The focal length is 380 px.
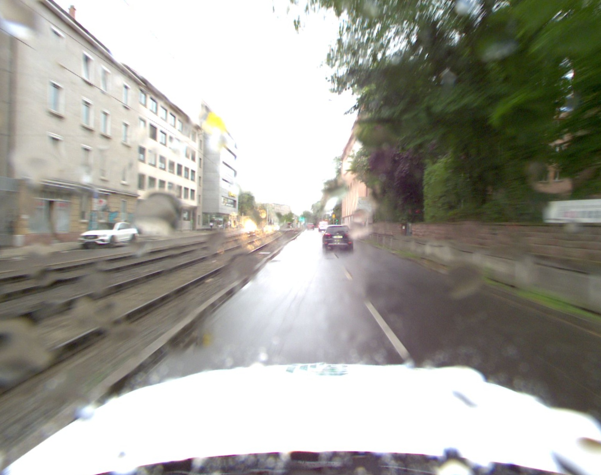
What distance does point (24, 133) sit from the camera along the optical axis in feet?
71.7

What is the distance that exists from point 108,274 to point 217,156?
5538 centimetres

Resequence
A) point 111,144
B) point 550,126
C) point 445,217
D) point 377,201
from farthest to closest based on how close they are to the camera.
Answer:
point 377,201, point 111,144, point 445,217, point 550,126

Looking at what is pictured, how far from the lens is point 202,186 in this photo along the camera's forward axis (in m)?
64.0

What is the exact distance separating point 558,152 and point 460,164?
704cm

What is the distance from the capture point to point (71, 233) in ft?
86.4

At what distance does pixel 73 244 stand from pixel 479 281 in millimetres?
24431

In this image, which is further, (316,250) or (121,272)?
(316,250)

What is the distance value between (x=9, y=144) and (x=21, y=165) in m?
1.30

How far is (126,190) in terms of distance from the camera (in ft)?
112

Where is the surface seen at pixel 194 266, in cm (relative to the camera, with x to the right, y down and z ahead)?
(-366, 98, 1331)

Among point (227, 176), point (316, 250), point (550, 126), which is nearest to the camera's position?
point (550, 126)

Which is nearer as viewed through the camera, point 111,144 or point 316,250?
point 316,250

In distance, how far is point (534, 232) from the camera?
10.4 meters

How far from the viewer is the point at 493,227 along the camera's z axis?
42.3ft

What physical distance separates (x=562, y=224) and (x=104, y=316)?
1033 cm

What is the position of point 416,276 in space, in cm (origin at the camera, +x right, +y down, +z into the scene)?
(332, 108, 1068)

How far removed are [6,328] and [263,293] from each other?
4.34 m

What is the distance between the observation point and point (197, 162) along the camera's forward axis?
60.6 metres

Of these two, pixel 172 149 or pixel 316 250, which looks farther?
pixel 172 149

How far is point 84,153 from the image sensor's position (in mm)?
27873

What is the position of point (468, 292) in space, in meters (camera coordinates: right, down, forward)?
(3.64, 1.17, 8.11)

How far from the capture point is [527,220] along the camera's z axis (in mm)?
11510
